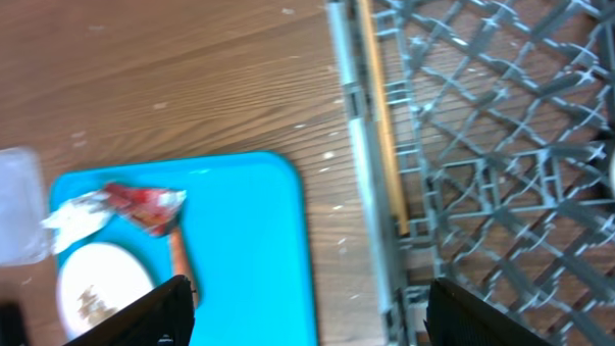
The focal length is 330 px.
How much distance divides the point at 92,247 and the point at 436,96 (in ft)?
1.654

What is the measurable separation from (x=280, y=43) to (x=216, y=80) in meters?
0.096

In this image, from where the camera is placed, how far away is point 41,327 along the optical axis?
0.566 metres

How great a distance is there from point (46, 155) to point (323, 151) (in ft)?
1.529

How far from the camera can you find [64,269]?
49.6 centimetres

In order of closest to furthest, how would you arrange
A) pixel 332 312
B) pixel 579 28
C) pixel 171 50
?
pixel 579 28 < pixel 332 312 < pixel 171 50

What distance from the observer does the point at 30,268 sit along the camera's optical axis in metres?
0.564

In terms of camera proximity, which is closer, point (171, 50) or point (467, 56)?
point (467, 56)

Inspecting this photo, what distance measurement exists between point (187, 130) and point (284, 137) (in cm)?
14.0

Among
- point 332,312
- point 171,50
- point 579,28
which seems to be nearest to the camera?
point 579,28

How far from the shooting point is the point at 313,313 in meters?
0.395

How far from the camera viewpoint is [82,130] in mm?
502

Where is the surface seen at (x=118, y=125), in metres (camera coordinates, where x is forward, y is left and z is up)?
(0.477, 0.273, 0.069)

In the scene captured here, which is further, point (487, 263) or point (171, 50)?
point (171, 50)

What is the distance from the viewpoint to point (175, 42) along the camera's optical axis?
435 millimetres

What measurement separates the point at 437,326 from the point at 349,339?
13.36 inches

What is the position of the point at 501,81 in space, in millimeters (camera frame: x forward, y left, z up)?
(318, -188, 89)

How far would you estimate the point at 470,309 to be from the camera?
0.072m

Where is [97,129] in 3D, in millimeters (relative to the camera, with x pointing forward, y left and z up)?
(492, 313, 65)

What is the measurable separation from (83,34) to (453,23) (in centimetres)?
50.5

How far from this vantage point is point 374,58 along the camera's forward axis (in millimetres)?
333

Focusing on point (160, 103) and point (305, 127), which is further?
point (160, 103)

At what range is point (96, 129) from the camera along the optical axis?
49.3cm
